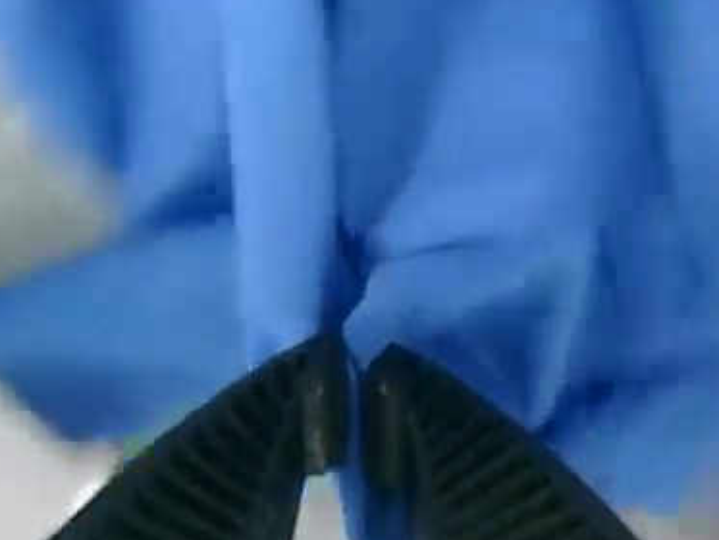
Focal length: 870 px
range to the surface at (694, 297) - 183 mm
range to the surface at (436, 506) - 98 mm
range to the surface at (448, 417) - 113 mm
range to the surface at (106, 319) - 210 mm
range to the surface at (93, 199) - 218 mm
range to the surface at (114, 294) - 208 mm
